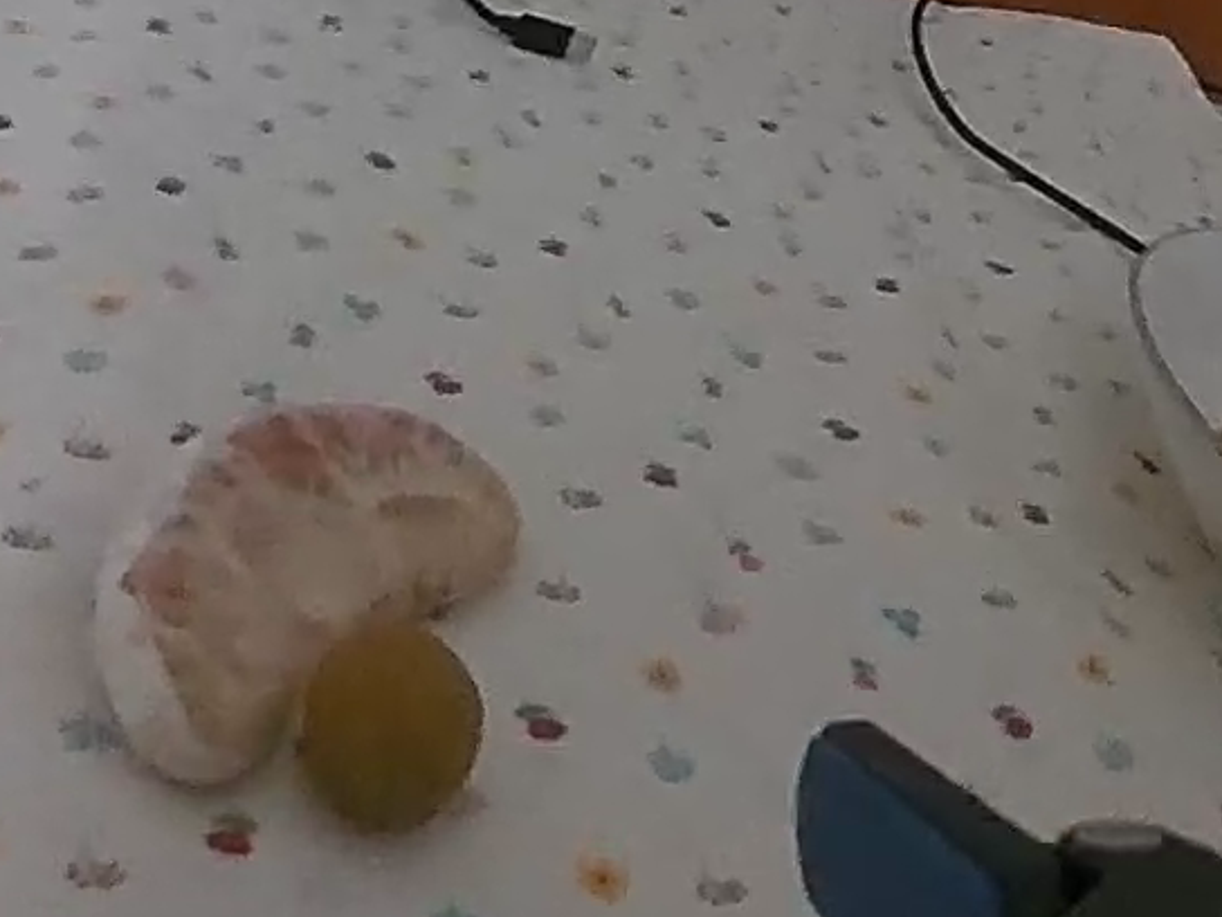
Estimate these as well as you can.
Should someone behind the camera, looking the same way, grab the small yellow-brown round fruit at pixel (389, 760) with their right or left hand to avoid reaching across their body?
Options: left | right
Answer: left
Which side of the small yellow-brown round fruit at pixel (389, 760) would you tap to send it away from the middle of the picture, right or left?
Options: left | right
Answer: right
